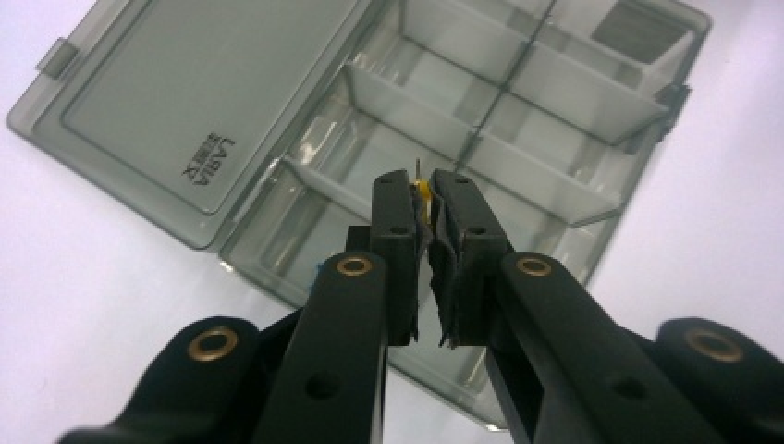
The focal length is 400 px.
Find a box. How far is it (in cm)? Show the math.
Location: (232, 110)
Endpoints: (49, 152), (649, 152)
Size in pixels = 649 - 49 = 600 px
True size ~ 28.7 cm
Depth = focal length * true size / size in pixels = 400 * 28.7 / 600 = 19.1 cm
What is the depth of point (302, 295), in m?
0.189
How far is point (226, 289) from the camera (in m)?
0.193
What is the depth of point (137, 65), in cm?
21.0
